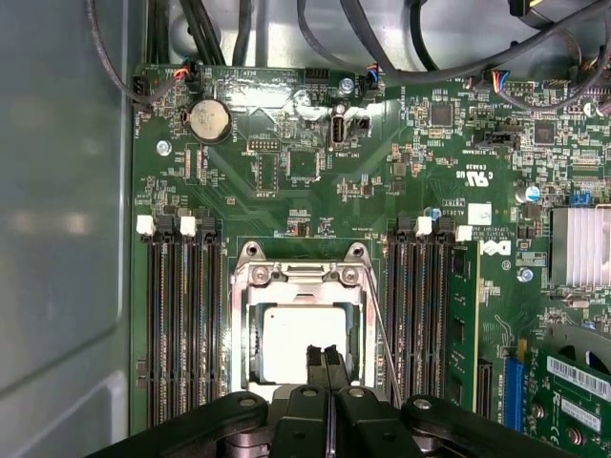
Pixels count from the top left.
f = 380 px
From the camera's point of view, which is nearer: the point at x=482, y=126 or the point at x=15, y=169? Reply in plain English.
the point at x=15, y=169
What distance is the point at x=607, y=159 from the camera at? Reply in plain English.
It's roughly 21.1 cm from the lens.
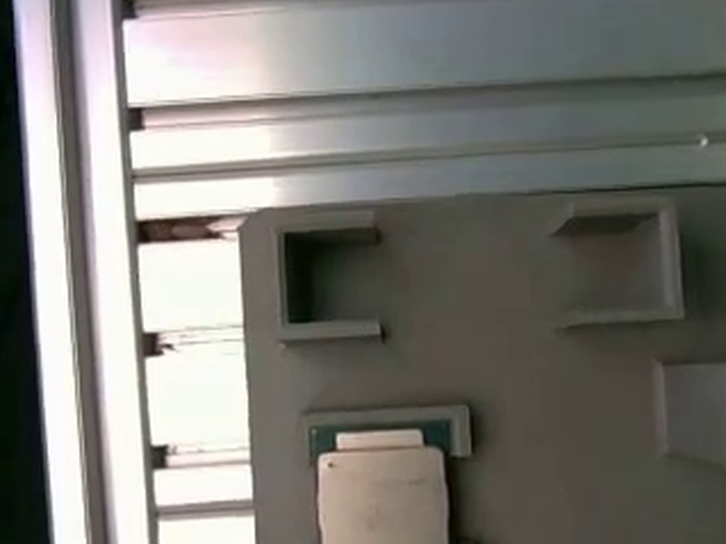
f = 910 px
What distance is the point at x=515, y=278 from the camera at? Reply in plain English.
It's roughly 31.2 cm from the lens.
